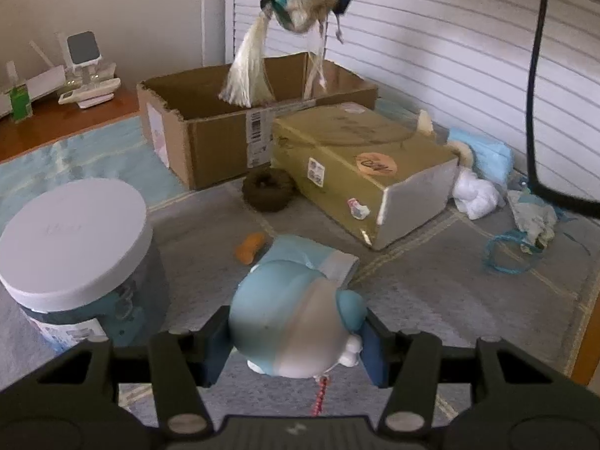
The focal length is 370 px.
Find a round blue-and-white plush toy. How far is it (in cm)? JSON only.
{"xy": [293, 322], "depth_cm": 12.4}
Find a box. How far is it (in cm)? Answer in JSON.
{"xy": [378, 177], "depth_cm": 24.4}
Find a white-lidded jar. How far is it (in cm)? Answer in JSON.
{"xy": [77, 260], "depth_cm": 16.1}
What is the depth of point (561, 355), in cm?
19.8
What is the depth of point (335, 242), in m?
0.279
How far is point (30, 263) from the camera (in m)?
0.155
